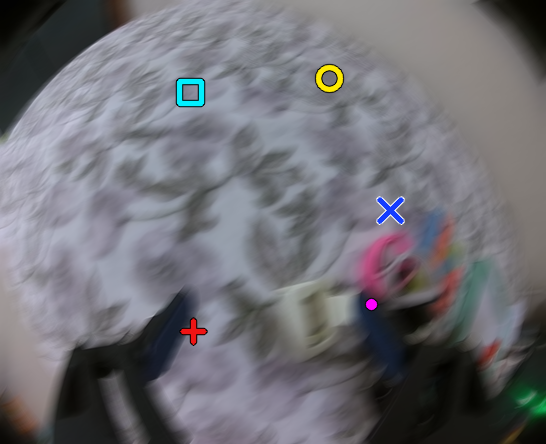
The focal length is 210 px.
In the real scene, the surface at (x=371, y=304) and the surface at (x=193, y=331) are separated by 12.4 cm, point to point.
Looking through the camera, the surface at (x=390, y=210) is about 18.4 cm away.
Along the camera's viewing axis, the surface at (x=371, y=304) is 9.3 cm out.
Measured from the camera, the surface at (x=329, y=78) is 21.1 cm away.
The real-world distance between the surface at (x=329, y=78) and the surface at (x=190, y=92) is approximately 17.6 cm.
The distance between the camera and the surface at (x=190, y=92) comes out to 17.4 cm.
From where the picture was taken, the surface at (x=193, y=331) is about 13.7 cm away.
